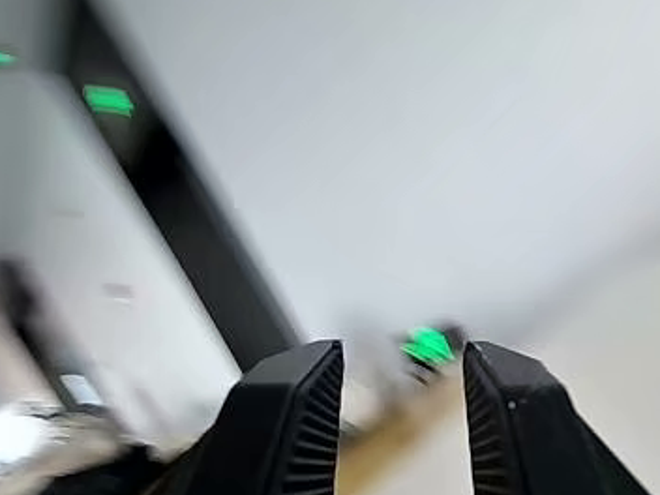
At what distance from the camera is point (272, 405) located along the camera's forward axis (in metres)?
0.07

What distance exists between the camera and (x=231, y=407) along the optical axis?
7.0cm

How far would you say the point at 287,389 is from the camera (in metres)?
0.07

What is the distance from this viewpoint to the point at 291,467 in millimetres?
62

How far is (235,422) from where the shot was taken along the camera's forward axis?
0.07 meters

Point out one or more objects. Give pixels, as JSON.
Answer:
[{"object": "plain white wall", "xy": [525, 74]}]

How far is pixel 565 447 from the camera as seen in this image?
5.8cm

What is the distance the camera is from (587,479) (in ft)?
0.18

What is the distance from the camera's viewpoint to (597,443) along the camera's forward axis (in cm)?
5.9

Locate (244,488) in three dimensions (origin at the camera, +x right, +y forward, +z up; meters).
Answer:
(-0.009, 0.058, -0.025)
